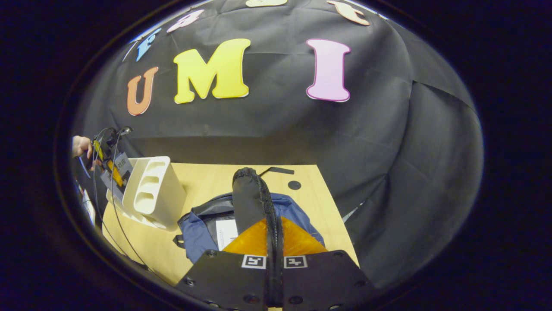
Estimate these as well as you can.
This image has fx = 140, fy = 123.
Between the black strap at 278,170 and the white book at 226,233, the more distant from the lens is the black strap.
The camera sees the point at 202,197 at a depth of 514 mm.
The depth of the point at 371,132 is 519 mm.
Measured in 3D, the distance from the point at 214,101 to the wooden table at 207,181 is 397 mm.
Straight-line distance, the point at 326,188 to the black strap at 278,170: 243 mm.
